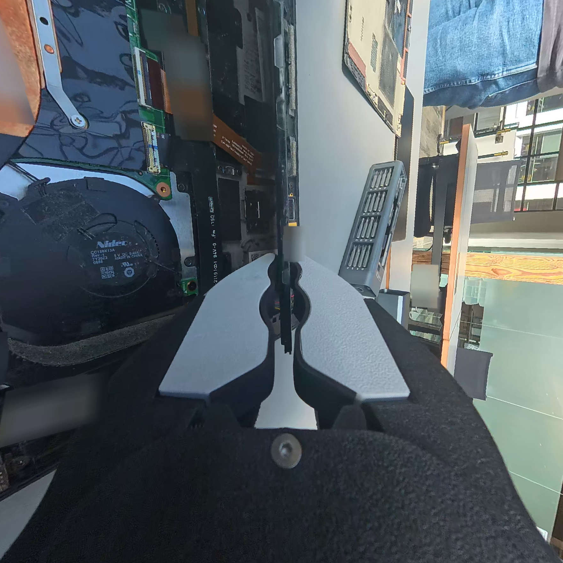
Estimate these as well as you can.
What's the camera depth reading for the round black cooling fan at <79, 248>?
10 centimeters
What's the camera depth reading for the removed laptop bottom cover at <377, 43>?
30 centimeters
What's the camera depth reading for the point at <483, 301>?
337 centimeters
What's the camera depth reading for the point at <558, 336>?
285 centimeters
